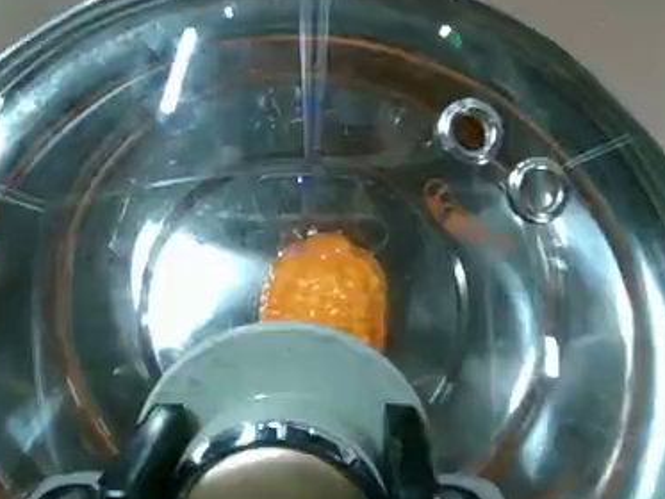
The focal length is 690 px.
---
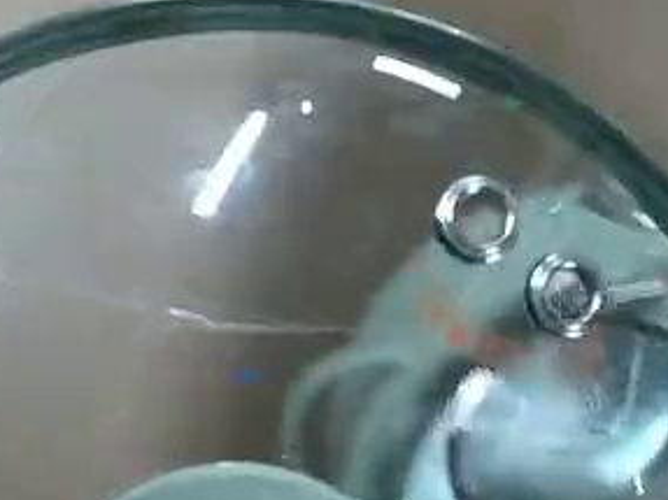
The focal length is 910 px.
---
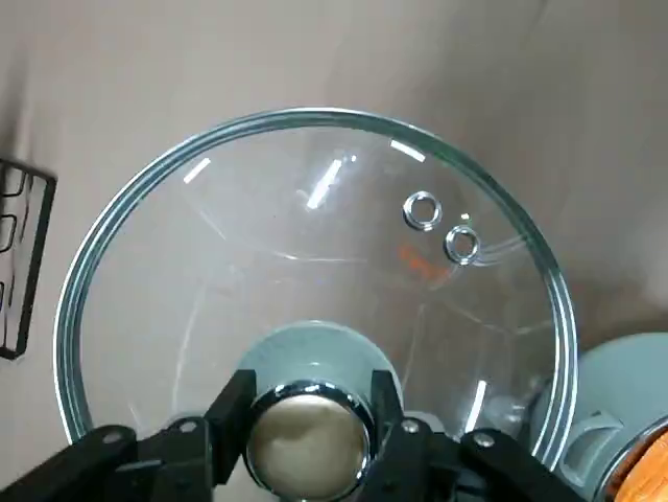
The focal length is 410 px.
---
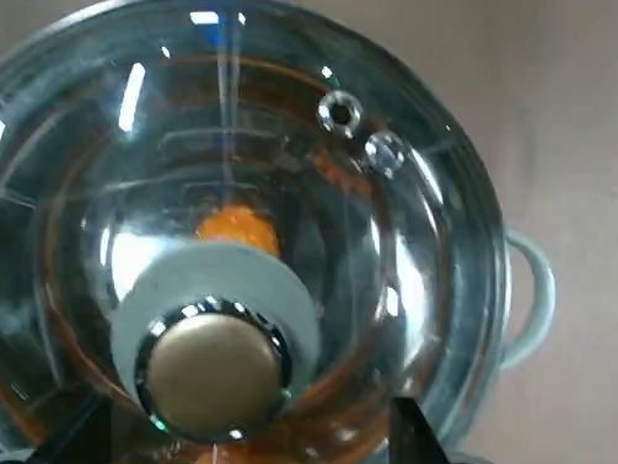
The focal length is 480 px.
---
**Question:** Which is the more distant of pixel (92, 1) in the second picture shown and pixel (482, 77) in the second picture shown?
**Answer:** Pixel (92, 1) in the second picture shown

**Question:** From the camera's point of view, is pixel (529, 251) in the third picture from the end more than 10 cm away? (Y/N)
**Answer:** Y

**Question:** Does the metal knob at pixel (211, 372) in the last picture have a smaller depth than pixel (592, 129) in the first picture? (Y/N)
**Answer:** Y

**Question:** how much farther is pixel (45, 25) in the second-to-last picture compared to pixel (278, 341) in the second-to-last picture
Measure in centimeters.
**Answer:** Approximately 24.6 cm

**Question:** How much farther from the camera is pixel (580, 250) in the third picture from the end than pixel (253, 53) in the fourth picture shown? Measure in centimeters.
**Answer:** 4.6 cm

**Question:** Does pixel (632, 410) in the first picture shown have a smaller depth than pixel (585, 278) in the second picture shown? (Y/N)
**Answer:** Y

